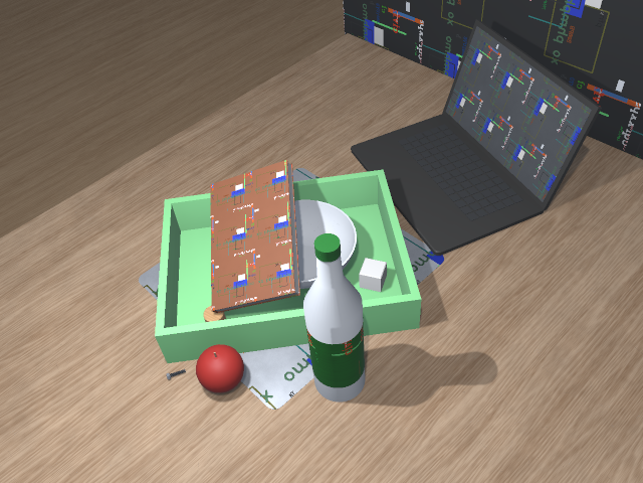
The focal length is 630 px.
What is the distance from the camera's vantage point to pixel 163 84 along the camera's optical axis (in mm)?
2658

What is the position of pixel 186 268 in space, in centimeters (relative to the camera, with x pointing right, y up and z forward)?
(-24.0, -4.7, 110.9)

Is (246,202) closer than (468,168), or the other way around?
(246,202)

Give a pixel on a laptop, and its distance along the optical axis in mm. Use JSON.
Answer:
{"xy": [483, 147], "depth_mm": 1249}

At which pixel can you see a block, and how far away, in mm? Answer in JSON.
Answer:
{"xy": [373, 275], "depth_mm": 1021}

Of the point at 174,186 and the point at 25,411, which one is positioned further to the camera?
the point at 174,186

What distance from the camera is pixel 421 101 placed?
1.40 meters

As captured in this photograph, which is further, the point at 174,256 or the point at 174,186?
the point at 174,186

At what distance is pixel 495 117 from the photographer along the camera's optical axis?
120.7 centimetres

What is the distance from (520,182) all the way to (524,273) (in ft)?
0.67

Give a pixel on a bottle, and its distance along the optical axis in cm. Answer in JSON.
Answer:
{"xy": [335, 326], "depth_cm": 77.8}

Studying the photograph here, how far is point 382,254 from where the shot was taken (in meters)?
1.10

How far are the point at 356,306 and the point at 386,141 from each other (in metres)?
0.59

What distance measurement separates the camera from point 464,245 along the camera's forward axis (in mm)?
1100

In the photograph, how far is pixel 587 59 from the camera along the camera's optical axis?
3.897 ft

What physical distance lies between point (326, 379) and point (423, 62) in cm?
90.4

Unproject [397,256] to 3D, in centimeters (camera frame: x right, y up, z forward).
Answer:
(12.4, -2.4, 103.0)

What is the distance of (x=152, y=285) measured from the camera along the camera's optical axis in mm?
1091

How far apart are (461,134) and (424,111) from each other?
0.12 metres

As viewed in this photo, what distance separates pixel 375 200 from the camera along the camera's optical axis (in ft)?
3.87

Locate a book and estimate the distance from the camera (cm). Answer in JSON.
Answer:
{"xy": [253, 238], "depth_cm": 99.3}
